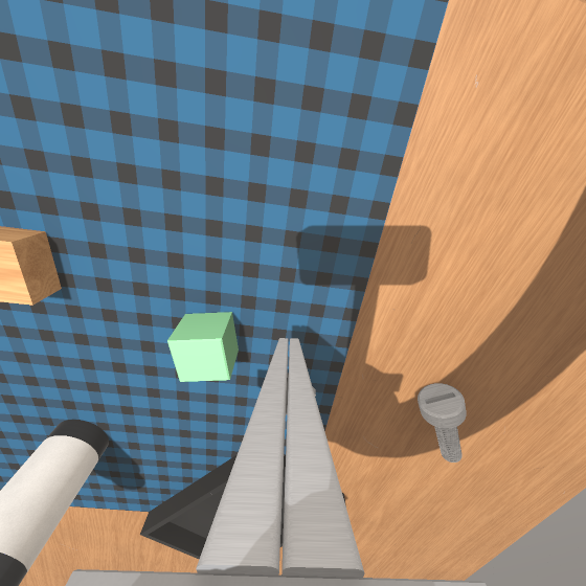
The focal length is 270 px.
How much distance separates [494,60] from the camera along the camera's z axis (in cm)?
12.4

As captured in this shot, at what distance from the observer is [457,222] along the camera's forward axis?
0.157m

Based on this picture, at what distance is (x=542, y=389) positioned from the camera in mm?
216

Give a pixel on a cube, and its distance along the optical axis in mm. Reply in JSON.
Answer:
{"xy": [204, 346], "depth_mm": 157}

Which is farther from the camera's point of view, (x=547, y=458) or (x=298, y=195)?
(x=547, y=458)

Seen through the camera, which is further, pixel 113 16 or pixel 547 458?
pixel 547 458

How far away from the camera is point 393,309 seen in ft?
0.600

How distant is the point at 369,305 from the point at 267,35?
0.149m

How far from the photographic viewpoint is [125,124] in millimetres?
135

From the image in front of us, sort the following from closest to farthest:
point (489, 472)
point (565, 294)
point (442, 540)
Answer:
point (565, 294) < point (489, 472) < point (442, 540)

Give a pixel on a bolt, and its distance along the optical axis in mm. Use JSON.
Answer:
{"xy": [445, 414], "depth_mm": 187}

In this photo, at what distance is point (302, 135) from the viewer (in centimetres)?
13.7

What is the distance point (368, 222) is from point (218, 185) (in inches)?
3.39

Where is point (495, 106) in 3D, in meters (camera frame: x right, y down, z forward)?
(0.098, -0.090, 0.132)

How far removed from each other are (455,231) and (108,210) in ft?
0.652

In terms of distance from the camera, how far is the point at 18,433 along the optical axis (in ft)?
0.779

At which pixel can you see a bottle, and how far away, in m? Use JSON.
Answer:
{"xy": [44, 494], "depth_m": 0.185}

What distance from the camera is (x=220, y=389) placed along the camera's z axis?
0.215 m

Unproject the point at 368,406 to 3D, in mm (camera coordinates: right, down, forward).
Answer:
(62, 93, 224)

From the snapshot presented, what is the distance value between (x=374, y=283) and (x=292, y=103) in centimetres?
10.8
